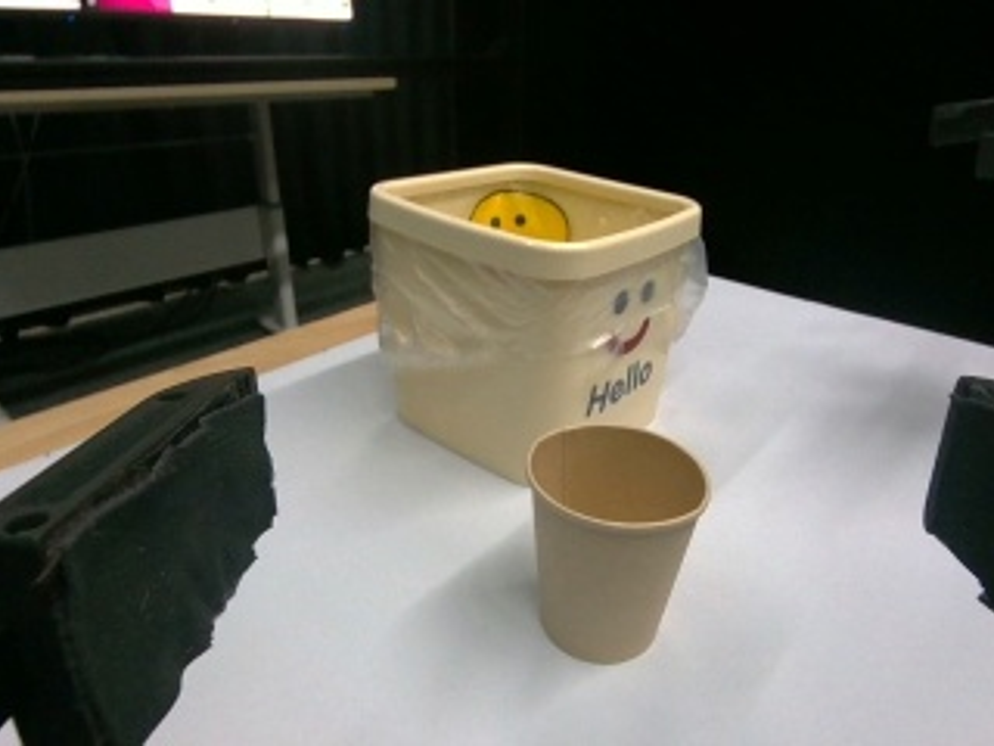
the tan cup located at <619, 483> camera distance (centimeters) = 31.5
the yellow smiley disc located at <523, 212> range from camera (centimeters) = 49.6
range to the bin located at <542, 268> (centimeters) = 32.6
